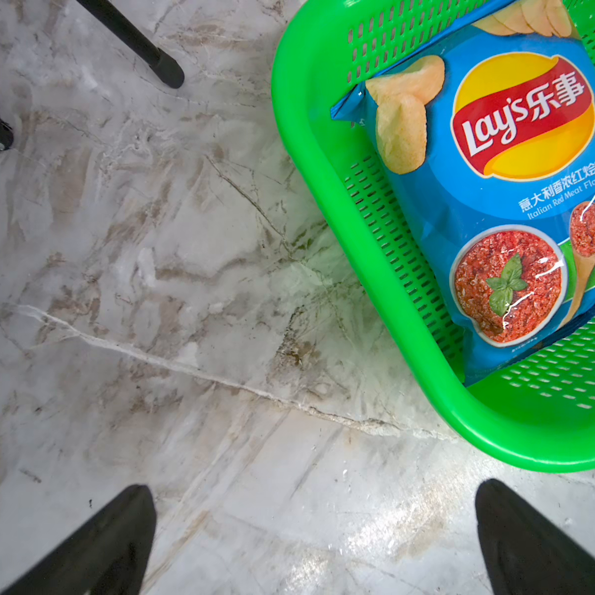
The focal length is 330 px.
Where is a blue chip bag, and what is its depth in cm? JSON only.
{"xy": [545, 230], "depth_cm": 18.3}
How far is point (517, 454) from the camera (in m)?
0.149
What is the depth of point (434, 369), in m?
0.152
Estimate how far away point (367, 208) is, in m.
0.253
